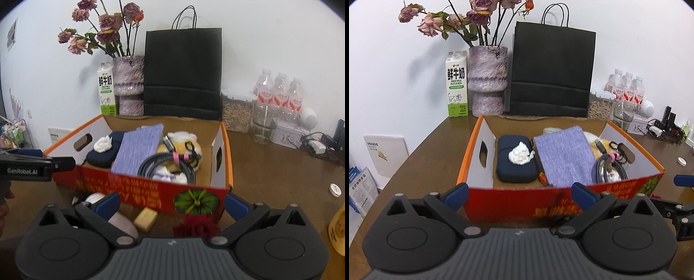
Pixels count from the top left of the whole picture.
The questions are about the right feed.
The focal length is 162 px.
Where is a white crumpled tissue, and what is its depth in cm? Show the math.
Location: (520, 153)
Endpoints: (513, 148), (528, 162)
Size in pixels = √((528 − 513)² + (162 − 148)²) = 21 px
Physical size ≈ 3.4 cm
Distance = focal length × physical size / size in pixels = 162 × 3.4 / 21 = 26.2 cm
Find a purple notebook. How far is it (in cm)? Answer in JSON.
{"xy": [564, 157], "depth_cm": 27.8}
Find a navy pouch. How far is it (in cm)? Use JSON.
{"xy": [516, 170], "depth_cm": 26.5}
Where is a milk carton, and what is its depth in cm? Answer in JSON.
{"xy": [456, 86], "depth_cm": 48.9}
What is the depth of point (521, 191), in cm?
16.5
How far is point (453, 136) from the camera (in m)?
0.417
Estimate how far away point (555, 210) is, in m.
0.194
